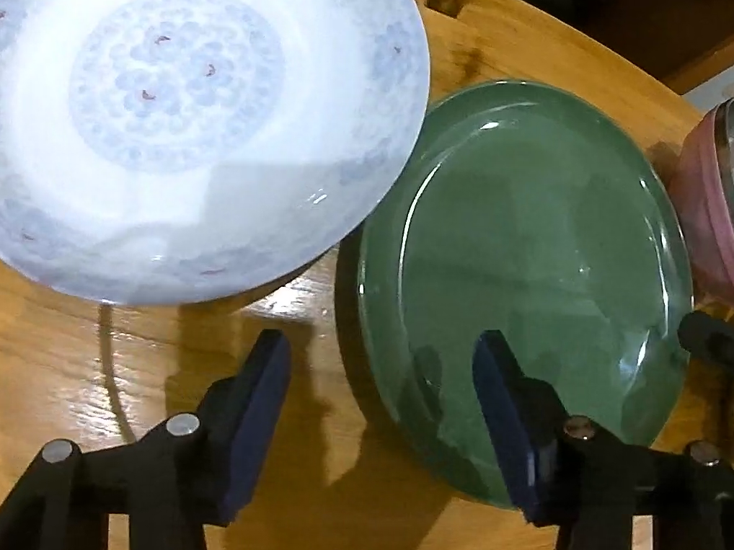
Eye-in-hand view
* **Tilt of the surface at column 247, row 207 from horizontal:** 28°
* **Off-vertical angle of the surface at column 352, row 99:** 58°
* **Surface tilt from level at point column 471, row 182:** 8°
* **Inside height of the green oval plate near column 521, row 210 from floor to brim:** 1.3cm
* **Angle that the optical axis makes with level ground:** 71°
